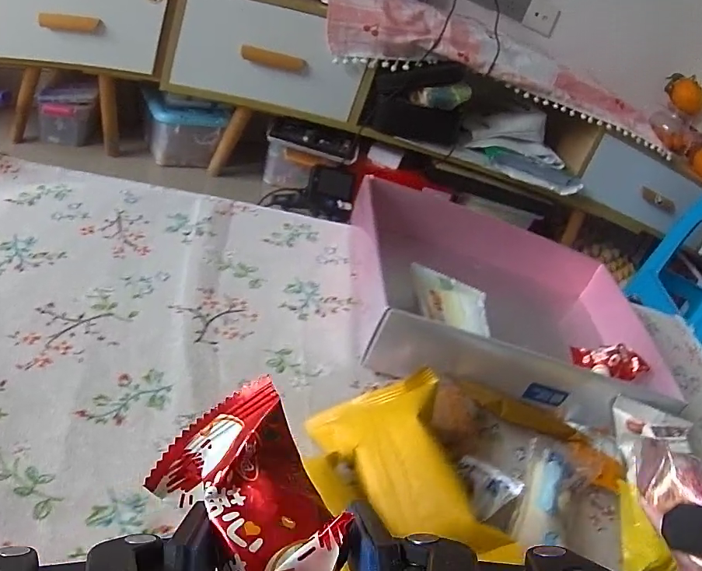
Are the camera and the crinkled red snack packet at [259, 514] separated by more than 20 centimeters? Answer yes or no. No.
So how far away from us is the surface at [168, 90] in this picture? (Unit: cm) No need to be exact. 105 centimeters.
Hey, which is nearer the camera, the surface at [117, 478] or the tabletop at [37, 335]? The surface at [117, 478].
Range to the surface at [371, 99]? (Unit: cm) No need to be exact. 113 centimeters.
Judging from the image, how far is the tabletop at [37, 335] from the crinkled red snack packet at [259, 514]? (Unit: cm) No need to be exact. 22 centimeters.
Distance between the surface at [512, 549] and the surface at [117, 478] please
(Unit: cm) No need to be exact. 18 centimeters.
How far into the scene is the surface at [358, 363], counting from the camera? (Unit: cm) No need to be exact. 36 centimeters.
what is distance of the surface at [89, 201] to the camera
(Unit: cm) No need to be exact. 41 centimeters.
